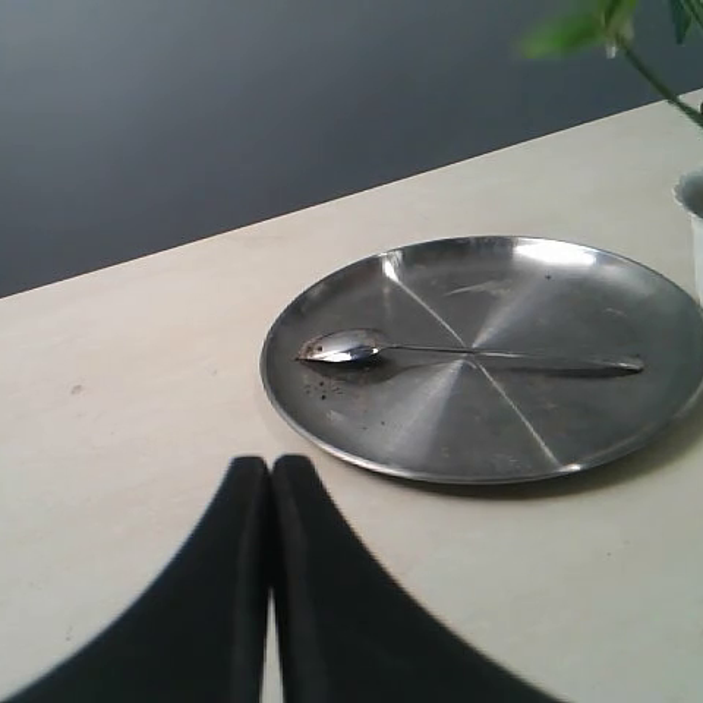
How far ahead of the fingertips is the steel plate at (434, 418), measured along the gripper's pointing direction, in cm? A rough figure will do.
27 cm
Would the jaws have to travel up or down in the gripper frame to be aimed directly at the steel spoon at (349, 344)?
Down
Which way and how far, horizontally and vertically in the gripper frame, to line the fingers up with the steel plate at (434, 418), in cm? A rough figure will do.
10 cm to the right; 13 cm down
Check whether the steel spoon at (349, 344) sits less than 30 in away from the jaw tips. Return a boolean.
True
